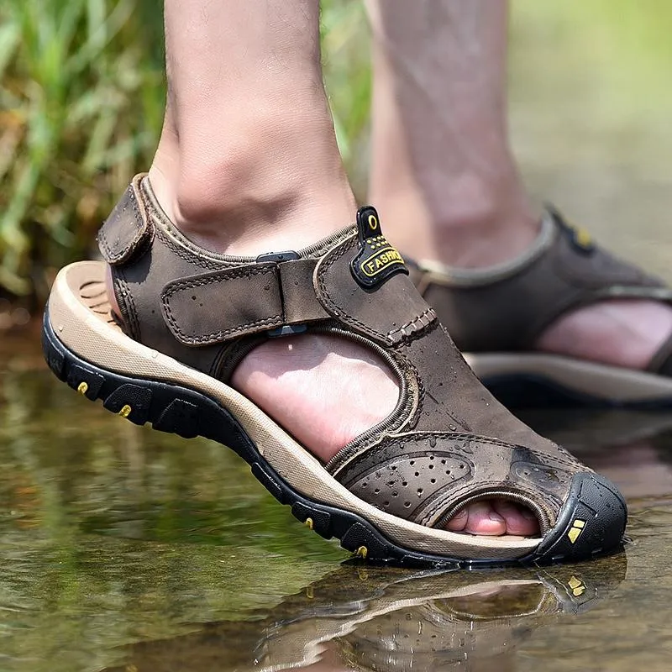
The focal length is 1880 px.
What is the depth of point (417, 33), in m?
1.147
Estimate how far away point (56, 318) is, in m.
0.918
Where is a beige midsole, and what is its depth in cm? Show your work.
Position in the image: (254, 419)
Opposite edges: (52, 298), (519, 557)
Apparent size = sqrt((519 - 52)**2 + (557 - 298)**2) = 534 px
Real size ~ 24.7 cm
Depth = focal length * real size / apparent size = 1880 * 24.7 / 534 = 87.0 cm
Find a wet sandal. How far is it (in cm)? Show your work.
Position in the image: (354, 306)
Opposite edges: (72, 264), (618, 545)
Apparent size = sqrt((618 - 72)**2 + (545 - 264)**2) = 614 px
Real size ~ 28.1 cm
Depth = focal length * real size / apparent size = 1880 * 28.1 / 614 = 86.0 cm
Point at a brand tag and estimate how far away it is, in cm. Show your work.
Position in the image: (374, 252)
Opposite edges: (365, 206), (380, 284)
Apparent size = sqrt((380 - 365)**2 + (284 - 206)**2) = 79 px
Real size ~ 3.7 cm
Depth = focal length * real size / apparent size = 1880 * 3.7 / 79 = 88.1 cm
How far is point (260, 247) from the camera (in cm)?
87.6
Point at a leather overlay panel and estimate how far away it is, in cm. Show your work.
Position in the image: (451, 474)
Opposite edges: (335, 474), (575, 472)
Apparent size = sqrt((575 - 335)**2 + (474 - 472)**2) = 240 px
Real size ~ 10.7 cm
Depth = focal length * real size / apparent size = 1880 * 10.7 / 240 = 83.8 cm
